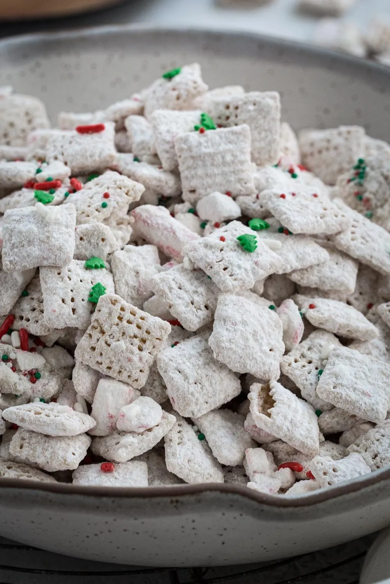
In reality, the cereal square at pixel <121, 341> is 22 mm wide.
